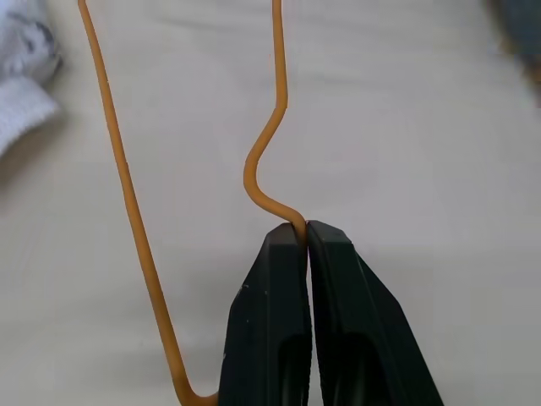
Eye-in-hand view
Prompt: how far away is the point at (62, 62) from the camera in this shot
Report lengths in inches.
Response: Roughly 7.3 inches.

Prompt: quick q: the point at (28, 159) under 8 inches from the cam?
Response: Yes.

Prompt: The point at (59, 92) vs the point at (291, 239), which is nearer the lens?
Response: The point at (291, 239).

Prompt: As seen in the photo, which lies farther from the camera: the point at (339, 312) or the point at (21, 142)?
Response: The point at (21, 142).

